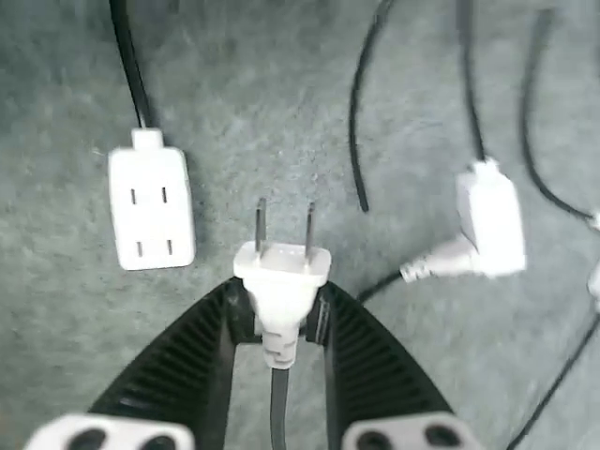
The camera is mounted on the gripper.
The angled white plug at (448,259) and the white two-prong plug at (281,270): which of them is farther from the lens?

the angled white plug

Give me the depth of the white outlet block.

0.17 metres

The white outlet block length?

0.06 metres

